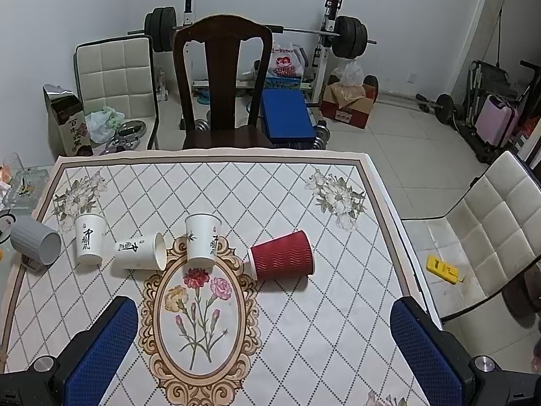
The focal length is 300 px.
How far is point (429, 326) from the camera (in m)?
0.09
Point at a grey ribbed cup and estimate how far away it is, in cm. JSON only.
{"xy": [34, 238], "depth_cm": 48.2}
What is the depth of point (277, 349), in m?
0.48
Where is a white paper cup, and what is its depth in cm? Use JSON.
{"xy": [202, 227], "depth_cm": 55.7}
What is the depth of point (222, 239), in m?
0.62
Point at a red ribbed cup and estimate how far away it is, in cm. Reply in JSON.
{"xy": [284, 256], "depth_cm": 52.8}
